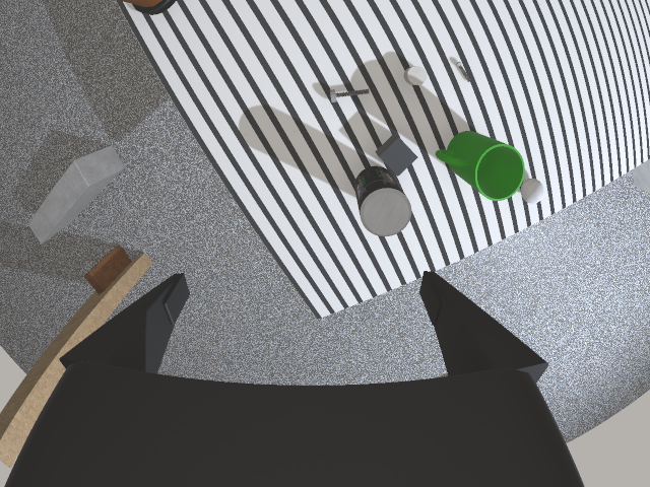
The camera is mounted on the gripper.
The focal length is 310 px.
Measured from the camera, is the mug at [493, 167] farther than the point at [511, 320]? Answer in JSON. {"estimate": false}
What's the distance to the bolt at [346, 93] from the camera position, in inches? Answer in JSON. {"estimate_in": 16.1}
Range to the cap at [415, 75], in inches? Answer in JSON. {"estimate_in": 14.9}
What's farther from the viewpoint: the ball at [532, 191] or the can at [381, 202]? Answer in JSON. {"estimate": "ball"}
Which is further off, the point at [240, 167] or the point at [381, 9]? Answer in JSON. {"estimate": "point at [240, 167]"}
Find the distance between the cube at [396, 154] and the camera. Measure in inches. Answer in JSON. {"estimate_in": 16.6}
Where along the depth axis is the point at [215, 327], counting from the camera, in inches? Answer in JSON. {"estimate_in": 60.9}
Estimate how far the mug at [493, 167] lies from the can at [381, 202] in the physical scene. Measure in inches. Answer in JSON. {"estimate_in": 8.6}
